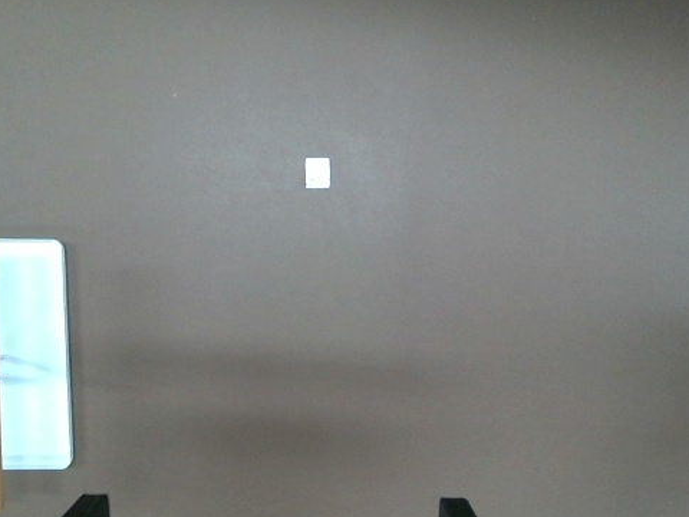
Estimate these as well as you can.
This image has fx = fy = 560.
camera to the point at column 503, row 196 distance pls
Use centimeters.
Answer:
approx. 58.9 centimeters
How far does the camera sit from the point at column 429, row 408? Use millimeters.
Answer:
approx. 590 millimeters
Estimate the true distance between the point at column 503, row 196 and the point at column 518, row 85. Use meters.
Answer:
approx. 0.112 meters
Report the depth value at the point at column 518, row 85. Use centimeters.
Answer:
approx. 58.6 centimeters
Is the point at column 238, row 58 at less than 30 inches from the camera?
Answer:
yes
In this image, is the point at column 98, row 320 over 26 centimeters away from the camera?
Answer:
yes
